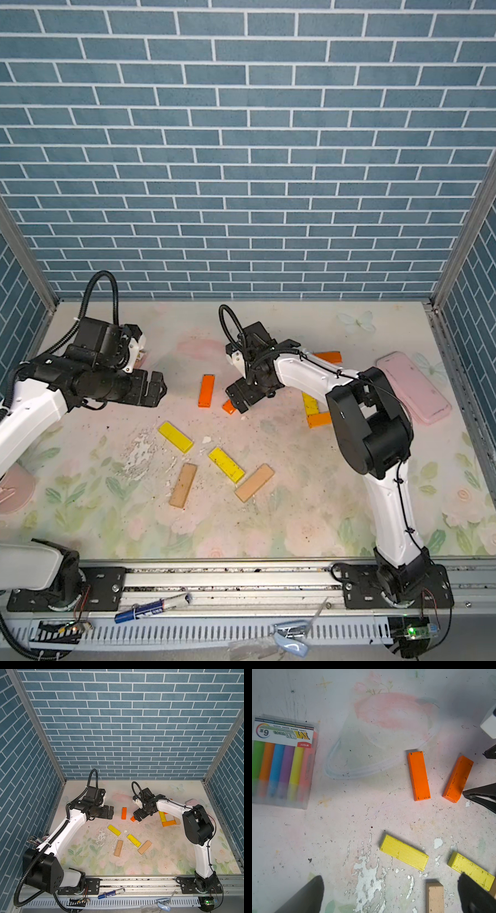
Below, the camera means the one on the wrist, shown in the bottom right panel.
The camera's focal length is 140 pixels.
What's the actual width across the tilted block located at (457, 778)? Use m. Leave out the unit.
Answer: 0.033
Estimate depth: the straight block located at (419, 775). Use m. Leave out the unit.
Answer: 0.262
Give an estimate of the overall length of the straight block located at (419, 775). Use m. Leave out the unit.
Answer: 0.089
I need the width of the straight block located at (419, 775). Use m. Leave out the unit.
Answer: 0.033
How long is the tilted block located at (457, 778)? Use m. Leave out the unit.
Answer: 0.091
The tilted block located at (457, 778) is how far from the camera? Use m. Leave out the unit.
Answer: 0.271
